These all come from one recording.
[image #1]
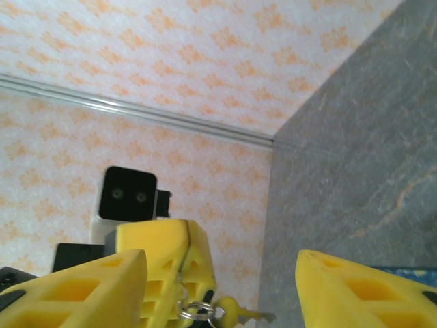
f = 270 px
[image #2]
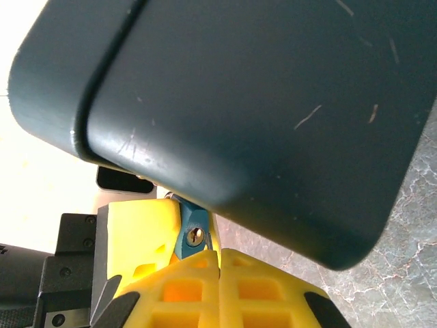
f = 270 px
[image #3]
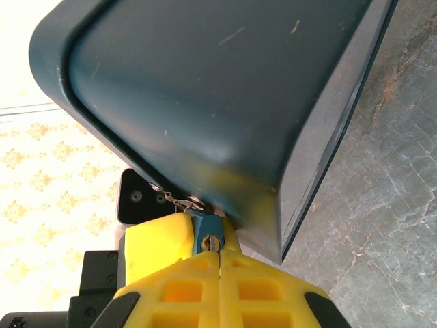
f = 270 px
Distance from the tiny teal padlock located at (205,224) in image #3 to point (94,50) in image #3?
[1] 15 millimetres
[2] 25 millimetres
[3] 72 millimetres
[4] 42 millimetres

[3]

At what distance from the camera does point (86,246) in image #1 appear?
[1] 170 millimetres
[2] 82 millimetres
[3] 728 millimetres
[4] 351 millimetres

[1]

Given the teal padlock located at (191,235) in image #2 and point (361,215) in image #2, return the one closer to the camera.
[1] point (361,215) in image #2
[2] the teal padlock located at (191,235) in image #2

[1]

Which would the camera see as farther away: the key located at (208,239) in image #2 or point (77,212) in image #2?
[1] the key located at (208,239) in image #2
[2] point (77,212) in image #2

[2]

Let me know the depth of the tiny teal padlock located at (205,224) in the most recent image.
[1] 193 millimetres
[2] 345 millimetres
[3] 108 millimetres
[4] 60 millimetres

[3]

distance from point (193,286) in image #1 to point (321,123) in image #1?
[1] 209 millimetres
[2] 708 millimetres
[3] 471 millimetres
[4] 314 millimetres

[3]

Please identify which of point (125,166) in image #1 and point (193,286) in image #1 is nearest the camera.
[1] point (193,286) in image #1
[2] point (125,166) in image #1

[1]

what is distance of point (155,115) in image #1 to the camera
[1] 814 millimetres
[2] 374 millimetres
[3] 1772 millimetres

[1]

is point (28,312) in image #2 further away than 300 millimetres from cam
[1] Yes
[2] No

[2]

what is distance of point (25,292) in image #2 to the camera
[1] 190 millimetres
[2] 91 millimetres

[1]

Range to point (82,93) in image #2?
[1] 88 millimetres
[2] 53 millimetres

[2]

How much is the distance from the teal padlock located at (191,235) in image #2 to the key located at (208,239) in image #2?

9 millimetres

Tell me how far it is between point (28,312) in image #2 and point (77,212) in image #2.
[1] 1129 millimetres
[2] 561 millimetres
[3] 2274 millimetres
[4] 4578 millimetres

[2]

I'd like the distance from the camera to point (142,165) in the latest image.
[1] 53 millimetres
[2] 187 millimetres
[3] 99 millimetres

[3]

